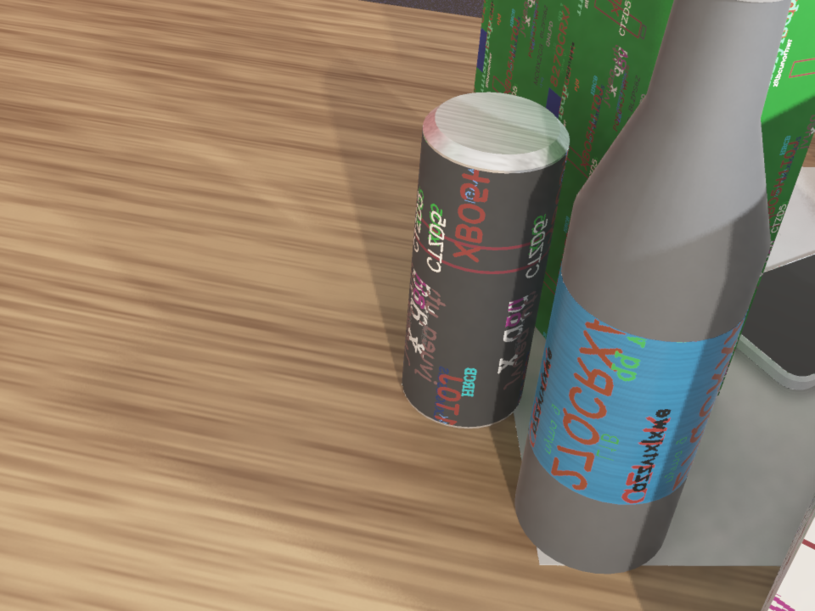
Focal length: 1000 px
**Question:** Estimate the distance that separates pixel (570, 438) and the can near (480, 254). (in meters) Format: JSON
**Answer:** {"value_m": 0.074}

**Question:** Estimate the distance that separates pixel (590, 311) and pixel (517, 453). (in meters) Format: JSON
**Answer:** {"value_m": 0.126}

**Question:** Estimate the distance that separates pixel (505, 85) and pixel (346, 307). (in meters) Format: JSON
**Answer:** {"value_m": 0.128}

